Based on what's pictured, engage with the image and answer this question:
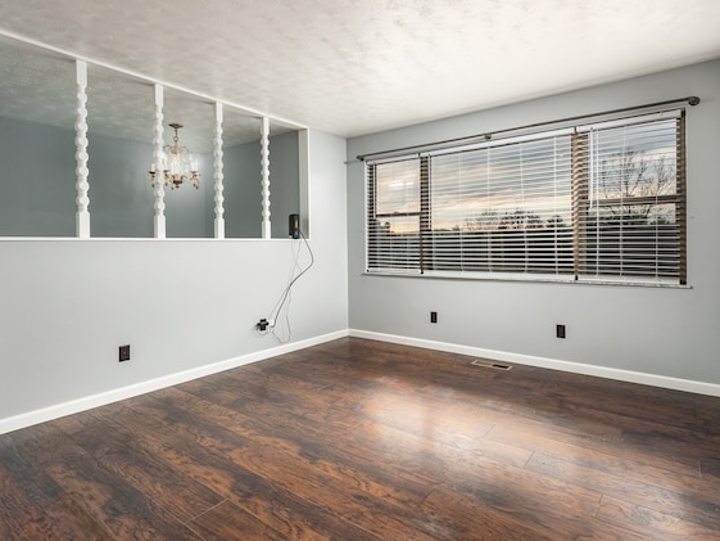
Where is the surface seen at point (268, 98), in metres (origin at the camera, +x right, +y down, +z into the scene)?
(-0.83, -1.57, 3.85)

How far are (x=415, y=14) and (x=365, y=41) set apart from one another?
1.45 feet

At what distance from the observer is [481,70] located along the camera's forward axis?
3.19m

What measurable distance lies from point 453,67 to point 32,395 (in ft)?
12.1

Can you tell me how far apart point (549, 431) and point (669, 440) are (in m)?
0.65

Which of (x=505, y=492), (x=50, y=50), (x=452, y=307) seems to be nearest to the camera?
(x=505, y=492)

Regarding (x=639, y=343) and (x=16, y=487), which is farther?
(x=639, y=343)

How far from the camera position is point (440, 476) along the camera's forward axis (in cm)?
210

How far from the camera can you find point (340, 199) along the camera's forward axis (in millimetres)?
5210

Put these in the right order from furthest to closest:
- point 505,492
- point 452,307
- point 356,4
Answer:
point 452,307 → point 356,4 → point 505,492

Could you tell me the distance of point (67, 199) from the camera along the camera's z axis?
5290 mm

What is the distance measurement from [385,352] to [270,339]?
3.97 ft

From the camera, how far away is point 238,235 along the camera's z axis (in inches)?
235

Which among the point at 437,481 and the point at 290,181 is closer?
the point at 437,481

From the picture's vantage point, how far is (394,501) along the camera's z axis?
191 centimetres

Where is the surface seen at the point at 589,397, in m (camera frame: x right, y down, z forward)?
(1.69, 0.93, 3.10)

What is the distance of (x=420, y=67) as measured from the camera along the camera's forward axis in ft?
10.4

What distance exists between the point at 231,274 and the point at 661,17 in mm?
3749

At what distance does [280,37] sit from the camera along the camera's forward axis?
272 centimetres

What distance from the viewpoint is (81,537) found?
1.73m

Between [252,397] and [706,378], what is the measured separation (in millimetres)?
3407

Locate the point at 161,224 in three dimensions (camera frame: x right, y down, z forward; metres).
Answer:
(-1.64, -0.39, 3.54)
